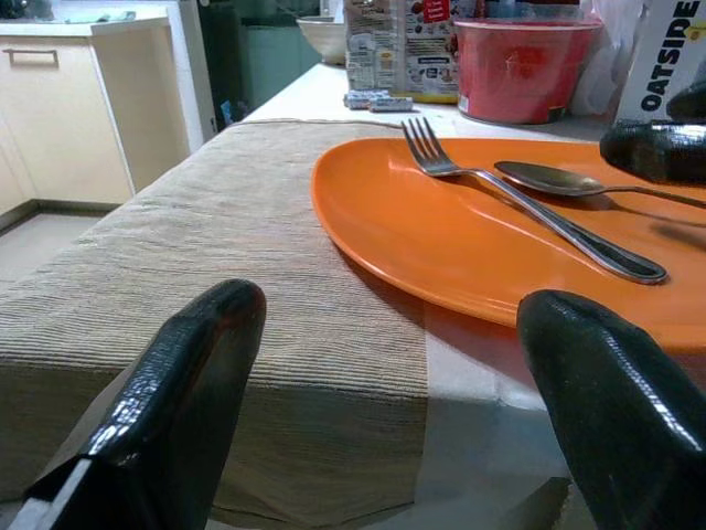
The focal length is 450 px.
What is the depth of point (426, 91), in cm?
48.5
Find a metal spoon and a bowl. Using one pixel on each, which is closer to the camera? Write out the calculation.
Metal spoon: pixel (555, 181), depth ≈ 25.1 cm
Bowl: pixel (519, 65), depth ≈ 37.9 cm
Comparison: 25.1 < 37.9
Closer to the camera: metal spoon
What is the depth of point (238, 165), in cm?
31.0
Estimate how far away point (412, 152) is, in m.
0.29
